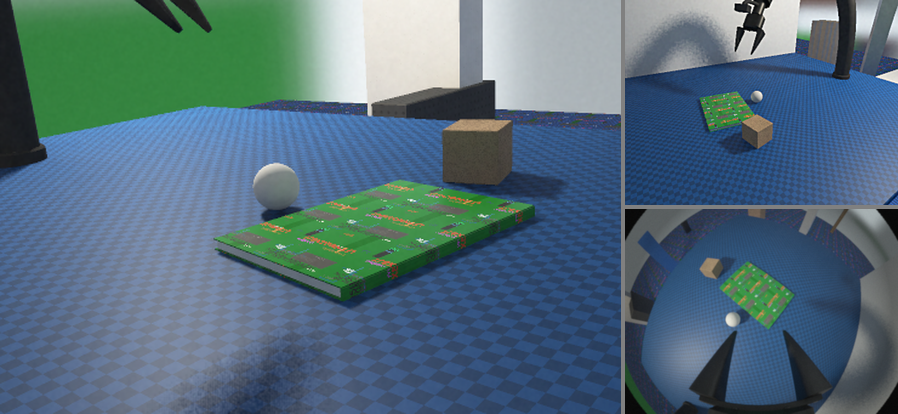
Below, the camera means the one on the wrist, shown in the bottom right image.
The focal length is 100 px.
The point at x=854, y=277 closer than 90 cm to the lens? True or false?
True.
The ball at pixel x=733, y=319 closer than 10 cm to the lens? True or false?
False.
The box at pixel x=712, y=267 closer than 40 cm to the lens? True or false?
True.
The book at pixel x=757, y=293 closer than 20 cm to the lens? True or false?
False.
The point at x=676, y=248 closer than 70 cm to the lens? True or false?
False.
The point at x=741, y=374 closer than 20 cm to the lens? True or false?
False.
